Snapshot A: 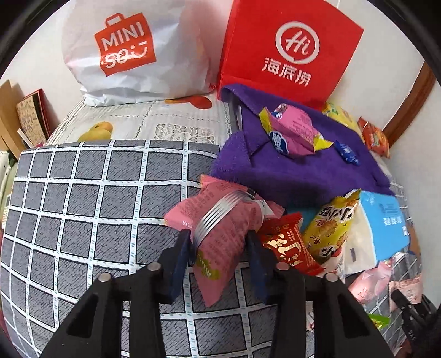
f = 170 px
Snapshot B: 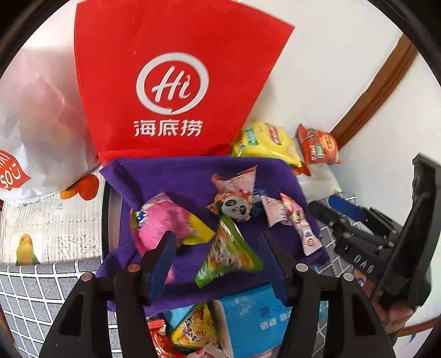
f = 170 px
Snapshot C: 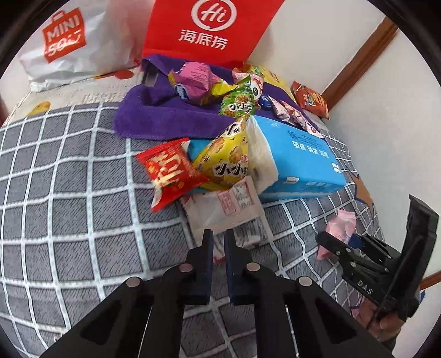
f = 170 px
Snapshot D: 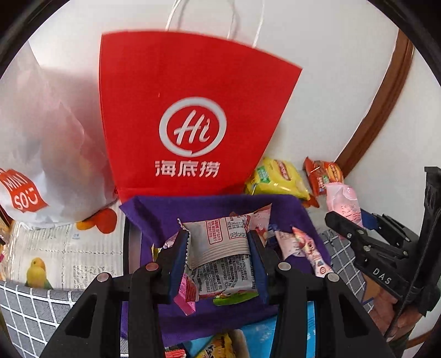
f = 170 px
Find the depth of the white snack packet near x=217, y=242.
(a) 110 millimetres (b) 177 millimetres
a
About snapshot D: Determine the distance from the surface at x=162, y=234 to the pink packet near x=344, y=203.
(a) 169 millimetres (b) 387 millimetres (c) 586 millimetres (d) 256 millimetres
d
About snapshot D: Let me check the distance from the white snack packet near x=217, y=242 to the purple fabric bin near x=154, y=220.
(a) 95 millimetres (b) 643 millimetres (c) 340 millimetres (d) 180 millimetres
d
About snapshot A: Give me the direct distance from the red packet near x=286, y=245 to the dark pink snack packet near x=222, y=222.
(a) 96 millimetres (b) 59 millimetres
b
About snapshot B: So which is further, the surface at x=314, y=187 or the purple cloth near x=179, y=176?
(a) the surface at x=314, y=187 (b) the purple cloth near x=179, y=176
a
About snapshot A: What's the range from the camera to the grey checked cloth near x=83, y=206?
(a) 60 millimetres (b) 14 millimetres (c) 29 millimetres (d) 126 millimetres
d
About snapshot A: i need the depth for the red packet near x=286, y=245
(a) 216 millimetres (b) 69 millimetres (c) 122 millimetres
c
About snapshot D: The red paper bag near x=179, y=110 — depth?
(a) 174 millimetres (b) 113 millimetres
a
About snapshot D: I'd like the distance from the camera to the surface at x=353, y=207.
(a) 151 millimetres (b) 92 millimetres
a
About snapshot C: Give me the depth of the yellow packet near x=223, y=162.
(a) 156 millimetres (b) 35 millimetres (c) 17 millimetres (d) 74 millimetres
a
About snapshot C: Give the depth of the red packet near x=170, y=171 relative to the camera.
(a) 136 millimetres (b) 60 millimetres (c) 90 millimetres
a
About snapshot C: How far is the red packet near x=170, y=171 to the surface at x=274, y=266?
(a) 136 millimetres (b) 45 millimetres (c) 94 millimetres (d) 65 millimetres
a
